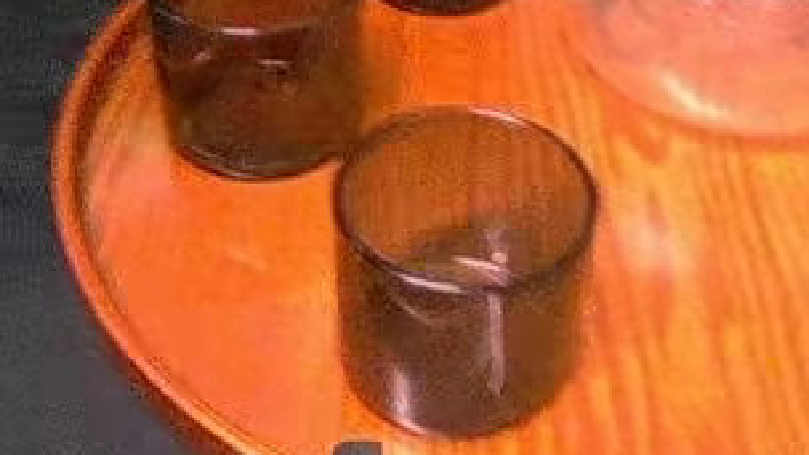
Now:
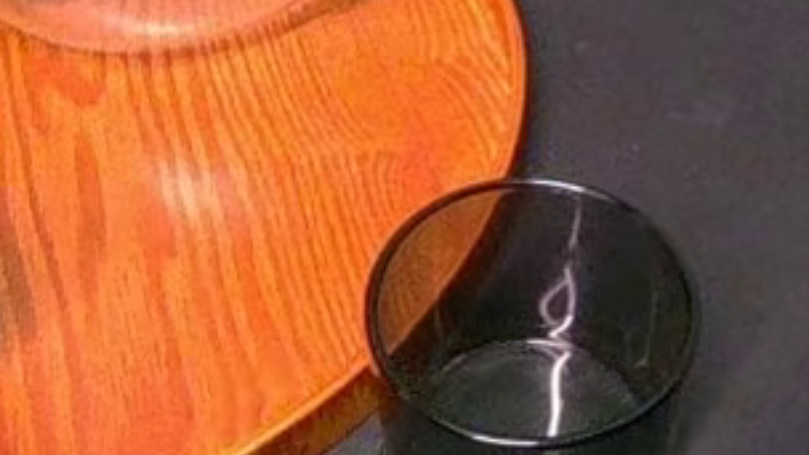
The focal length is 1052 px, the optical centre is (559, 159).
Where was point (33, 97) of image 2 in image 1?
[608, 141]
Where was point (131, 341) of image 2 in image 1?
[698, 388]
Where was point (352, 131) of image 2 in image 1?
out of view
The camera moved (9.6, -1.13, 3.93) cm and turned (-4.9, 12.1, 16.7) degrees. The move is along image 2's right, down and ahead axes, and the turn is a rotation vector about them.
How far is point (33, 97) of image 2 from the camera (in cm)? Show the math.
In image 1: (608, 141)
Lens distortion: small
With the camera's turn undone = (608, 141) rotated by (4.9, -12.1, -16.7) degrees = (366, 70)
Shift in x = 366 - 33 = 333 px
Pixels from centre = 366 - 559 = -193 px
Depth = (focal length * move right - pixels from centre * move ahead) / shift = (1052 * 9.6 - (-193) * 3.93) / 333 = (10099.2 - (-758.49)) / 333 = 10857.69 / 333 = 32.6 cm
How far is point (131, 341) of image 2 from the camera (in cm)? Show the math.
In image 1: (698, 388)
Lens distortion: small
With the camera's turn undone = (698, 388) rotated by (4.9, -12.1, -16.7) degrees = (523, 278)
Shift in x = 523 - 131 = 392 px
Pixels from centre = 523 - 559 = -36 px
Depth = (focal length * move right - pixels from centre * move ahead) / shift = (1052 * 9.6 - (-36) * 3.93) / 392 = (10099.2 - (-141.48)) / 392 = 10240.68 / 392 = 26.1 cm
